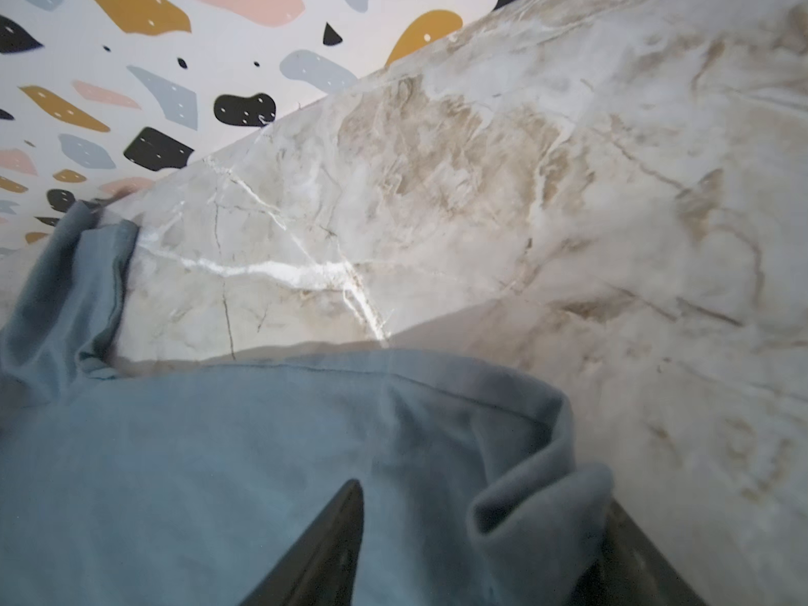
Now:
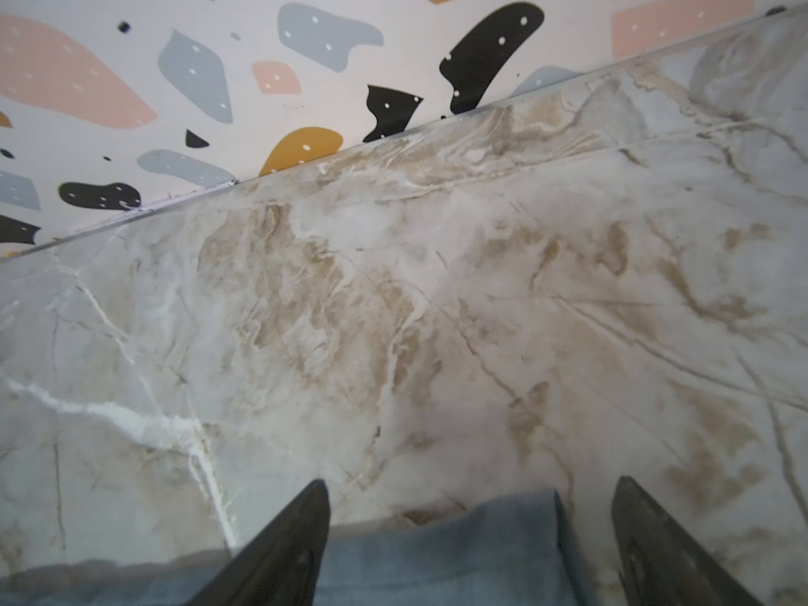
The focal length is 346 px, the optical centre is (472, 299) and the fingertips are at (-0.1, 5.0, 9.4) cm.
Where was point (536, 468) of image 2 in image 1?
[713, 247]
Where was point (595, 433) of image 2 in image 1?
[785, 205]
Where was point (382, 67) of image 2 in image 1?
out of view
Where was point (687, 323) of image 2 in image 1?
out of view
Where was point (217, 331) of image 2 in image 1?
[360, 190]
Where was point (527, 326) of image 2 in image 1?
[692, 123]
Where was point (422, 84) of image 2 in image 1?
out of view
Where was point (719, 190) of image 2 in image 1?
out of view
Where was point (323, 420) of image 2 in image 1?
[471, 243]
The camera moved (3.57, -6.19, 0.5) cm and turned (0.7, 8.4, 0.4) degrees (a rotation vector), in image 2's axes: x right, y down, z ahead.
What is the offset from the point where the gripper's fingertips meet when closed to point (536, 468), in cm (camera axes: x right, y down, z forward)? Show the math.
Match in image 1: (713, 247)
Lens distortion: small
Without the rotation = (713, 247) rotated by (-0.7, -8.4, -0.4) degrees = (644, 254)
Parallax in y = 254 - 468 = -214 px
Pixels from centre = 254 - 299 = -45 px
Depth = (focal length * move down - pixels from centre * move ahead) / parallax = (346 * (-6.19) - (-45) * 0.5) / (-214) = (-2141.74 - (-22.5)) / (-214) = -2119.24 / (-214) = 9.9 cm
Right of the camera ~ 1.8 cm
Down from the camera ~ 4.5 cm
From the fingertips = (right, down, depth) - fingertips = (1.8, 4.5, 9.9) - (-0.1, 5.0, 9.4) = (1.9, -0.5, 0.5) cm
Would the fingertips close on that exact spot? maybe
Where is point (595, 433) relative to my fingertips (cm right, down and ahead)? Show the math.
Match in image 1: (785, 205)
Lens distortion: small
Without the rotation = (785, 205) rotated by (-0.7, -8.4, -0.4) degrees = (702, 218)
Parallax in y = 218 - 433 = -215 px
Pixels from centre = 218 - 299 = -81 px
Depth = (focal length * move down - pixels from centre * move ahead) / parallax = (346 * (-6.19) - (-81) * 0.5) / (-215) = (-2141.74 - (-40.5)) / (-215) = -2101.24 / (-215) = 9.8 cm
Right of the camera ~ 3.5 cm
Down from the camera ~ 3.5 cm
From the fingertips = (right, down, depth) - fingertips = (3.5, 3.5, 9.8) - (-0.1, 5.0, 9.4) = (3.6, -1.5, 0.4) cm
Would the fingertips close on that exact spot? maybe
